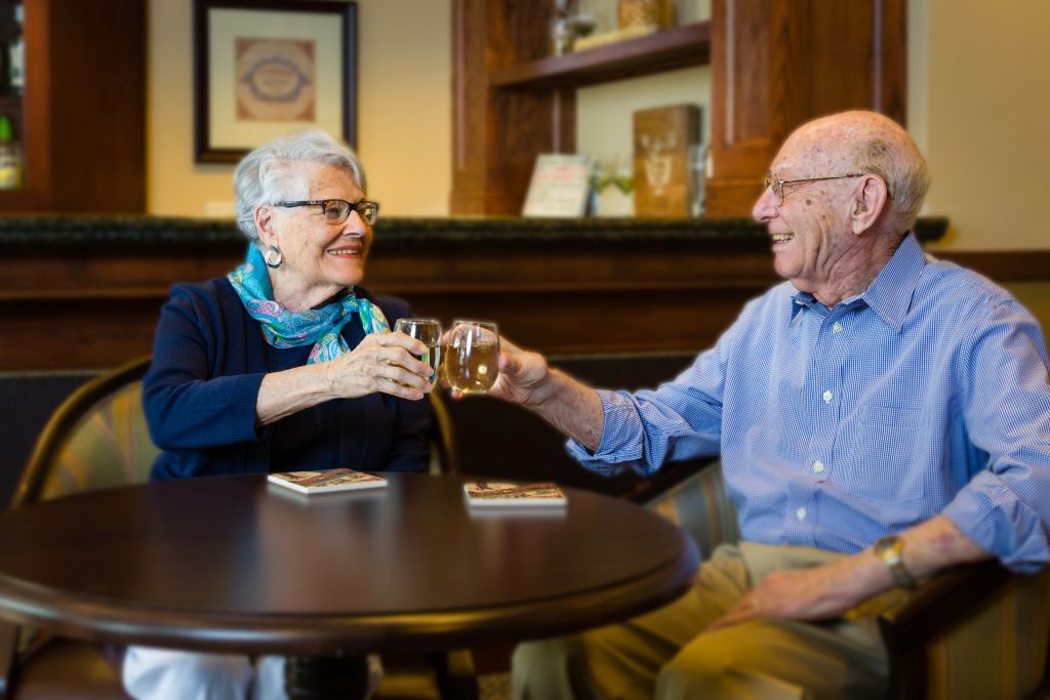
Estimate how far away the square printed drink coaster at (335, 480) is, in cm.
180.1
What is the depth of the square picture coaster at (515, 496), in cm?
172.6
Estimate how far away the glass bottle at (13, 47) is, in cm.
459.8
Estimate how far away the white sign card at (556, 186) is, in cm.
471.5
